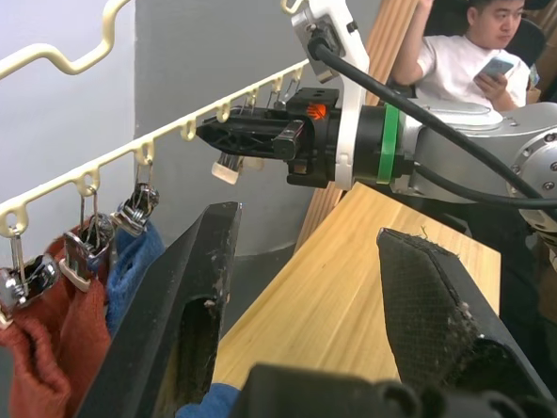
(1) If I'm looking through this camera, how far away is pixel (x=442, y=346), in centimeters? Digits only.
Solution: 6.8
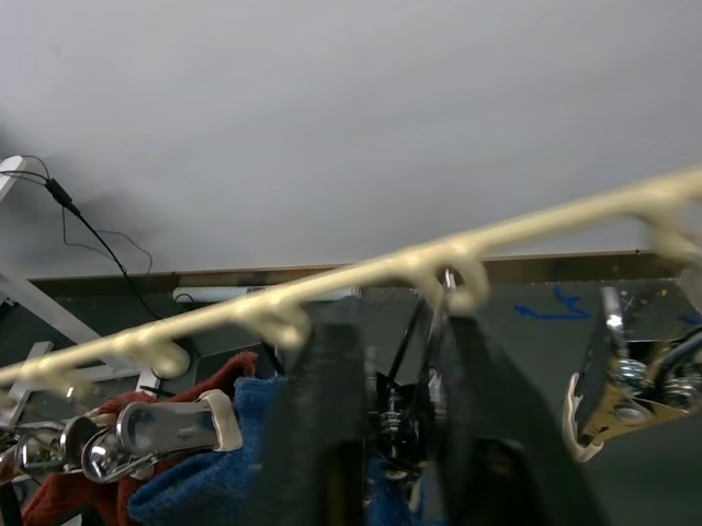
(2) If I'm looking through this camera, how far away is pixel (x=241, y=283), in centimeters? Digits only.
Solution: 123.4
